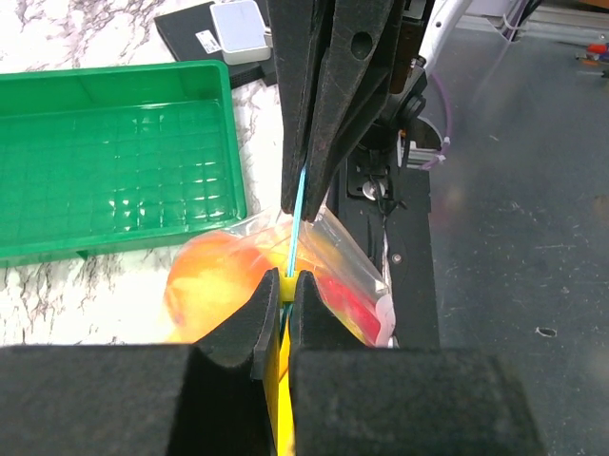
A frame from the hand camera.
Could you figure out which of the spot at (197, 426) and the spot at (411, 60) is farther away?
Answer: spot at (411, 60)
What's the length of the vector from the spot at (194, 55) to the spot at (411, 60) in metres? Just the number.
Answer: 0.464
camera to the spot at (455, 189) distance pls
Use metres. Just the number.
Answer: 0.515
Could you estimate how far the spot at (135, 142) is from the camera in metres? Just the number.
Answer: 0.499
Which of these two is further from the camera: the spot at (75, 284), the spot at (194, 55)?
Answer: spot at (194, 55)
How far does the spot at (197, 426) sit from the spot at (135, 142) in metres? Just the number.
Answer: 0.531
Estimate how far the spot at (455, 189) lies from the spot at (581, 241) in the physical scene. Use metres. Just the number.
Answer: 0.183
